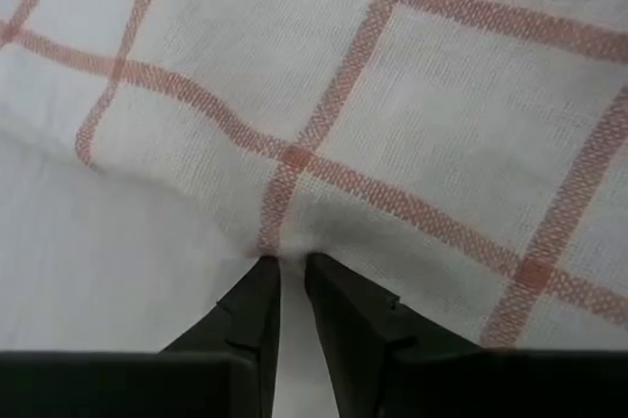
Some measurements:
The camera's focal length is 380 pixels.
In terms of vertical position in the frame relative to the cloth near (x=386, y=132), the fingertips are further down.
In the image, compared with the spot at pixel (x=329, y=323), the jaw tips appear higher.
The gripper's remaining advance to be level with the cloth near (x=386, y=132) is 6 millimeters.
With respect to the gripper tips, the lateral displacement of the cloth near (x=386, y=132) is 24 millimeters to the right.
